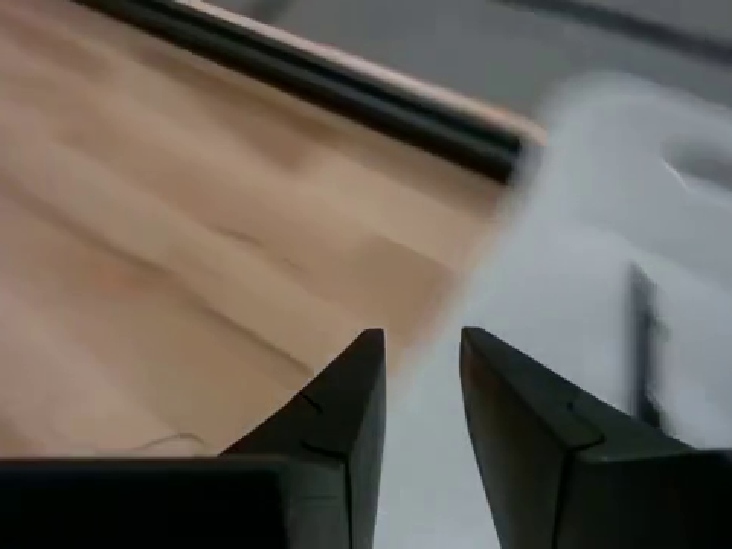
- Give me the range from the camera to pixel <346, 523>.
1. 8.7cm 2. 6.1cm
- 2
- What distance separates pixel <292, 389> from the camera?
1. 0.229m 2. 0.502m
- 1
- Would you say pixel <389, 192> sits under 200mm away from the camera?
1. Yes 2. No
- 2
